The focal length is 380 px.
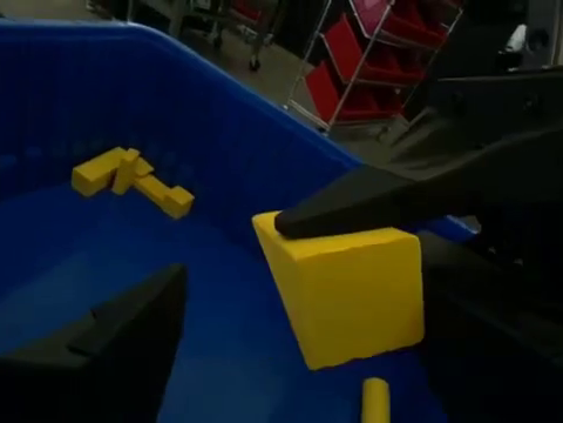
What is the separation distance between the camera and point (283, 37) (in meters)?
4.189

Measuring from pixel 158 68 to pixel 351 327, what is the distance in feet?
1.563

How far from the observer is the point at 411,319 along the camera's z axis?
3.98 inches

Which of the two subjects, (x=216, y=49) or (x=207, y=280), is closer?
(x=207, y=280)

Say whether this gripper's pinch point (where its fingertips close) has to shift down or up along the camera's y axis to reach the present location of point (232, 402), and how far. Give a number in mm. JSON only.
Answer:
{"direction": "down", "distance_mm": 168}

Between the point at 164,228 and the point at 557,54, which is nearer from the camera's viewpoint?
the point at 557,54

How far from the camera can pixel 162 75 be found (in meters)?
0.490

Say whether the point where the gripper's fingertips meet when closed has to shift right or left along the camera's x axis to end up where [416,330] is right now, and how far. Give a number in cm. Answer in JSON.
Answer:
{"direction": "right", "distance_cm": 3.1}

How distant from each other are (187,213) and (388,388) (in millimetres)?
342

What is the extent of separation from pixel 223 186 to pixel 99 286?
19.9 centimetres

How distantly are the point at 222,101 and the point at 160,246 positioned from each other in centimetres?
19.8

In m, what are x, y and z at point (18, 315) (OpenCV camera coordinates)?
(-0.246, 0.097, 0.339)

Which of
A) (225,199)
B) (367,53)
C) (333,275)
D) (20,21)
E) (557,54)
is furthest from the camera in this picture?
(367,53)

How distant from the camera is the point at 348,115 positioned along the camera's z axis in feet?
9.731

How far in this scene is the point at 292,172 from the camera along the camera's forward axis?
460 millimetres

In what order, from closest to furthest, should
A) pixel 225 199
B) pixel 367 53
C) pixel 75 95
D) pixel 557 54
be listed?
pixel 557 54 → pixel 75 95 → pixel 225 199 → pixel 367 53

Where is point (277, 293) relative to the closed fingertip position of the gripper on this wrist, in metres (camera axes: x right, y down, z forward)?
(-0.010, 0.087, 0.391)

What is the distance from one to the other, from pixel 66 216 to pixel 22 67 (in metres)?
0.173

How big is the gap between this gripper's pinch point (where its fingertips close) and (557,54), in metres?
0.116

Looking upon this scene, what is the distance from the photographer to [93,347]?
0.059 metres

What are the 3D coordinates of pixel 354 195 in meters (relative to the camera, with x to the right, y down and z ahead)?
(0.021, -0.005, 0.113)

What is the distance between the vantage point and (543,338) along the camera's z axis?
7.0 centimetres

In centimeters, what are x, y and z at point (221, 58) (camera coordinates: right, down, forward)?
(-55.5, -139.8, 344.9)

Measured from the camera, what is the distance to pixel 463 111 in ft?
0.436

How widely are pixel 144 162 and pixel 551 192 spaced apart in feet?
1.692

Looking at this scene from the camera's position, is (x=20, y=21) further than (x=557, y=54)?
Yes

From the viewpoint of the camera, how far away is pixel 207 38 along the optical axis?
377.0 cm
